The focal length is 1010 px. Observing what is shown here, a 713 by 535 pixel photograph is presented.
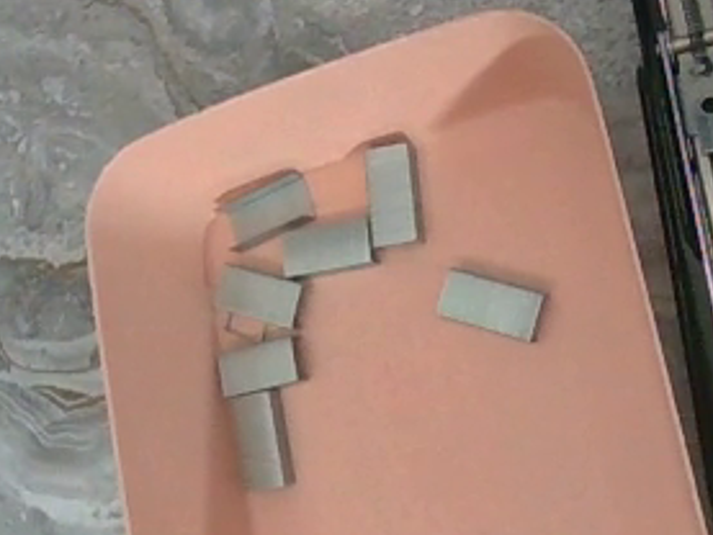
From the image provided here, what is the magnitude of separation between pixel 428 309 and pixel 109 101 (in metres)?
0.125

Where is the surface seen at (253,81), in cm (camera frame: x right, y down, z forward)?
(-2.9, -5.3, 29.0)

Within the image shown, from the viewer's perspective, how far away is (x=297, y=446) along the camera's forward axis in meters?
0.270

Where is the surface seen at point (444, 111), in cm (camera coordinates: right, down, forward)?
(2.2, -3.9, 25.4)

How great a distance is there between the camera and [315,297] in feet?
0.891

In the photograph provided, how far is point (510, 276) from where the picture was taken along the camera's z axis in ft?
0.817

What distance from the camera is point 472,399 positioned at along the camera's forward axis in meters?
0.251

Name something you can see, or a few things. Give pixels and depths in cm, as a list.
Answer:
- round-cornered salmon tray (407, 502): 25.5 cm

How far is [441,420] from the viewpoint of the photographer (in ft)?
0.831

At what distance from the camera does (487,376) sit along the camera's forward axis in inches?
9.82

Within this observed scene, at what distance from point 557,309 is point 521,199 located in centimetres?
2.9

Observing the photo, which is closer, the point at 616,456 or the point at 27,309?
the point at 616,456

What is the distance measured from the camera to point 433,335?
0.256 m

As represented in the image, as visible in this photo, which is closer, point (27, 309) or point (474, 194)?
point (474, 194)

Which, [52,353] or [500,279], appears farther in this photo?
[52,353]

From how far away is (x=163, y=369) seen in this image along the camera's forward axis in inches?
10.32

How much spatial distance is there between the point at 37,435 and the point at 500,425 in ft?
0.485

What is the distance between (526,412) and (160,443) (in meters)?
0.091
